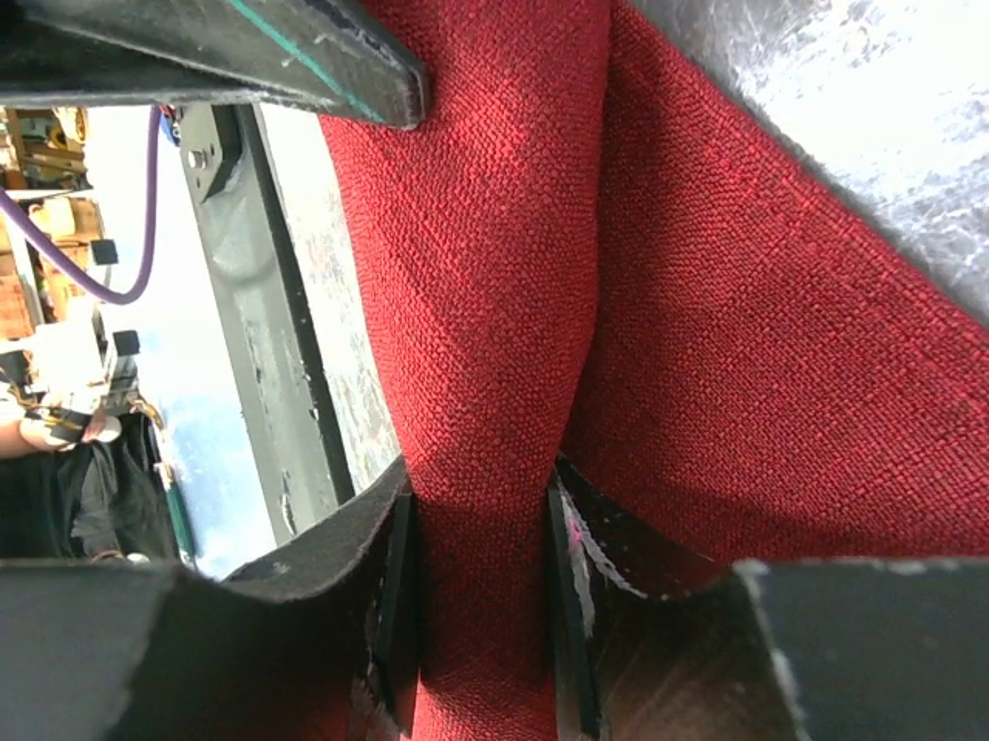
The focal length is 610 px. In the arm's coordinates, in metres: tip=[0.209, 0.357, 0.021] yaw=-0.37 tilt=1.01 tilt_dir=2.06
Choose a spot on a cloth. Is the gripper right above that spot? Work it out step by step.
Cloth: at (606, 274)
Where the gripper would land: (500, 450)
Offset right in the picture ≈ 0.030 m
Offset up in the picture ≈ 0.046 m
Picture right, in the arm's axes = (cos(yaw), sin(yaw)) = (cos(-0.37), sin(-0.37)) = (0.932, -0.362)
Picture up, in the arm's axes = (-sin(yaw), cos(yaw)) = (0.362, 0.932)
Move = offset right × picture right + offset up × picture up = 0.030 × (0.932, -0.362) + 0.046 × (0.362, 0.932) = (0.045, 0.032) m
Target = tip + move = (0.209, 0.357) + (0.045, 0.032) = (0.254, 0.389) m
Length of the move = √(0.045² + 0.032²) = 0.055 m
Lined up (within 0.02 m)? 0.055 ≥ 0.02, so no
